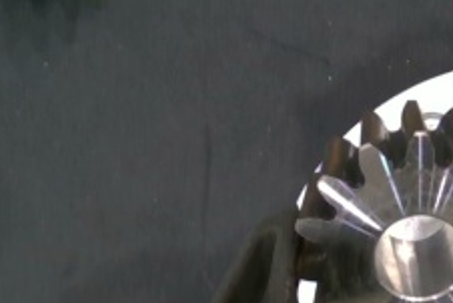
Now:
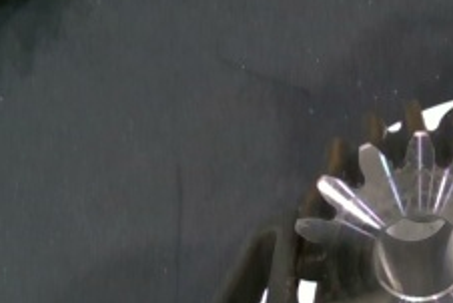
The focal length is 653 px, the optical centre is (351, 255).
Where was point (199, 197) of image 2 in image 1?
[225, 157]
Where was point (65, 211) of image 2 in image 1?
[101, 169]
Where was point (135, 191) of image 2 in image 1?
[166, 151]
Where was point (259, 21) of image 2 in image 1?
out of view
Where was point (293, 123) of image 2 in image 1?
[314, 89]
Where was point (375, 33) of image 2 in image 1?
[391, 7]
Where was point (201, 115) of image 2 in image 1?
[229, 81]
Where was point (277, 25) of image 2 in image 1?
out of view
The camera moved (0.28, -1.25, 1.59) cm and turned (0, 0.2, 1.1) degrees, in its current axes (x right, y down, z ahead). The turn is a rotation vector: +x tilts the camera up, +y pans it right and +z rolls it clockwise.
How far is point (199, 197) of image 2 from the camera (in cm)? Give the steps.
In image 1: (225, 157)
Lens distortion: small
With the camera's turn undone = (225, 157) rotated by (0, -0.2, -1.1) degrees = (221, 159)
Shift in y = 159 − 197 = -38 px
Pixels from centre = 159 − 255 = -96 px
Depth = (focal length × move down − pixels from centre × move ahead) / shift = (653 × (-1.25) − (-96) × 1.59) / (-38) = (-816.25 − (-152.64)) / (-38) = -663.61 / (-38) = 17.5 cm
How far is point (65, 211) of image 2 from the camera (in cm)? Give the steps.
In image 1: (101, 169)
Lens distortion: small
With the camera's turn undone = (101, 169) rotated by (0, -0.2, -1.1) degrees = (97, 174)
Shift in y = 174 − 211 = -37 px
Pixels from centre = 174 − 255 = -81 px
Depth = (focal length × move down − pixels from centre × move ahead) / shift = (653 × (-1.25) − (-81) × 1.59) / (-37) = (-816.25 − (-128.79)) / (-37) = -687.46 / (-37) = 18.6 cm
